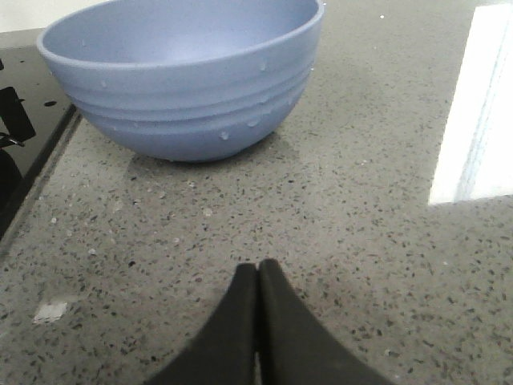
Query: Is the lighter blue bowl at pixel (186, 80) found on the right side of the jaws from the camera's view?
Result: No
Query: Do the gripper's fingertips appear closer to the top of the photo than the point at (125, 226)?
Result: No.
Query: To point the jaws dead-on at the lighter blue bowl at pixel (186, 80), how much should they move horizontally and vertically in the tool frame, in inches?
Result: 1.2 in left, 2.1 in up.
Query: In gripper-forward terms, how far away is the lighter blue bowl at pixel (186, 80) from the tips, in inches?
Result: 2.6 in.
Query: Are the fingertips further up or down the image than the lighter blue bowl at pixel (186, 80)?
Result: Down.
